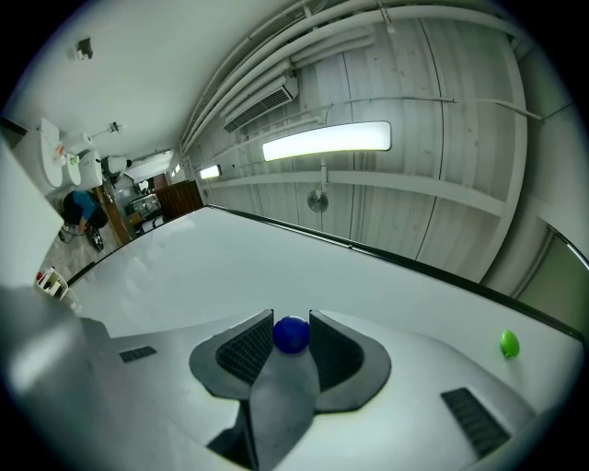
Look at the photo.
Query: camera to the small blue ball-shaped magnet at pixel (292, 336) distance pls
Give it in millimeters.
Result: Close to 96 millimeters.
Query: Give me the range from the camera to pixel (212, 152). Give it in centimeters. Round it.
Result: The camera is 273 centimeters from pixel (212, 152).
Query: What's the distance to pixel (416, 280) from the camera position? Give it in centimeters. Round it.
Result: It's 13 centimeters away.
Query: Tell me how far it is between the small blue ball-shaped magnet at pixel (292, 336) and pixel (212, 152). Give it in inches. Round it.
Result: Around 153 inches.
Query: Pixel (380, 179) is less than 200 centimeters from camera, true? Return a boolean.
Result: True
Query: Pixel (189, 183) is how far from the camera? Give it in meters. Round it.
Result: About 3.99 meters.
